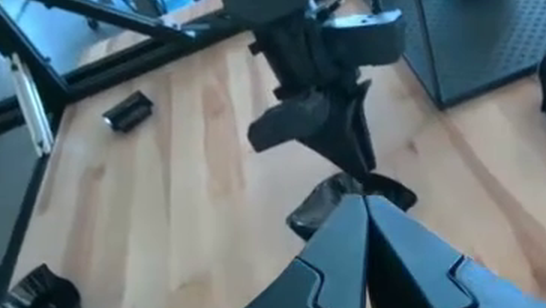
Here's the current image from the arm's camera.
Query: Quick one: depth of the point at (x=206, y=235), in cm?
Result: roughly 49.2 centimeters
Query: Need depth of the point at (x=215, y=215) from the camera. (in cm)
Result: roughly 50.6 centimeters
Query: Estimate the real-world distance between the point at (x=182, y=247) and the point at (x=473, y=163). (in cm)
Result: roughly 28.8 centimeters
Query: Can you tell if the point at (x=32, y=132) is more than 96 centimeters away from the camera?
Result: no
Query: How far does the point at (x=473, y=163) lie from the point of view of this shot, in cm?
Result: roughly 42.4 centimeters
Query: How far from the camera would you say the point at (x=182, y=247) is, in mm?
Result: roughly 493 millimeters
